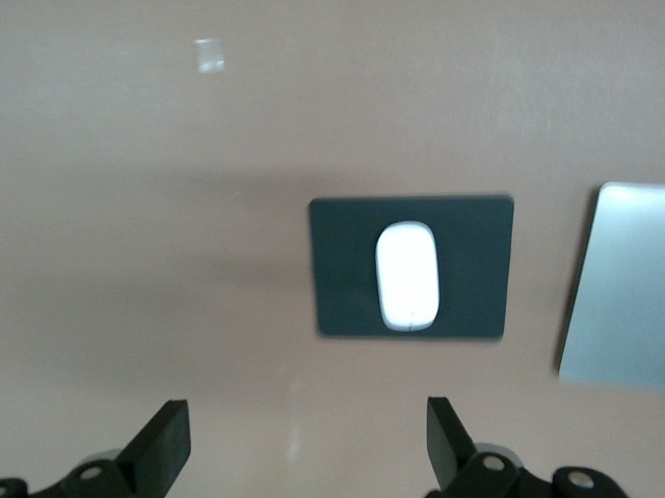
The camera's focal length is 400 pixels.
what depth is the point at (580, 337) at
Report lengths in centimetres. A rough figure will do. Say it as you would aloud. forty-two centimetres
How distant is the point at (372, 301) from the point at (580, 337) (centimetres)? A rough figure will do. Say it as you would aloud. twenty-two centimetres
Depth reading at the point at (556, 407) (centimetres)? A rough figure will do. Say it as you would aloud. forty-five centimetres
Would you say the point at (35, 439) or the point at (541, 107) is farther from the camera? the point at (35, 439)
